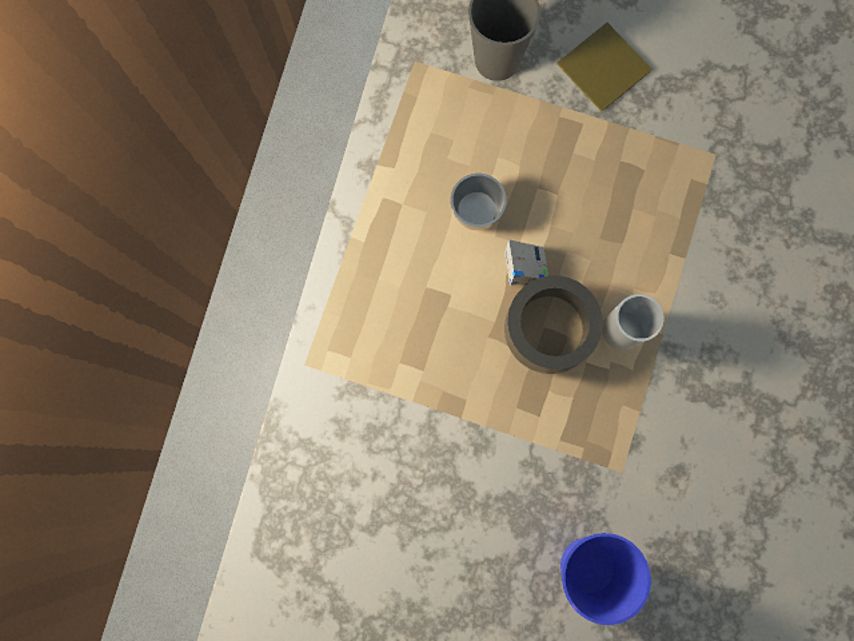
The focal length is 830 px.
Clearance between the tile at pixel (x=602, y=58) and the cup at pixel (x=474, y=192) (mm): 168
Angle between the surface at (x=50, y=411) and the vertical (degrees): 0
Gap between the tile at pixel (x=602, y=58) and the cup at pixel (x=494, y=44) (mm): 45
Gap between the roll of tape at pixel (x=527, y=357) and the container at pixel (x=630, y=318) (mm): 7
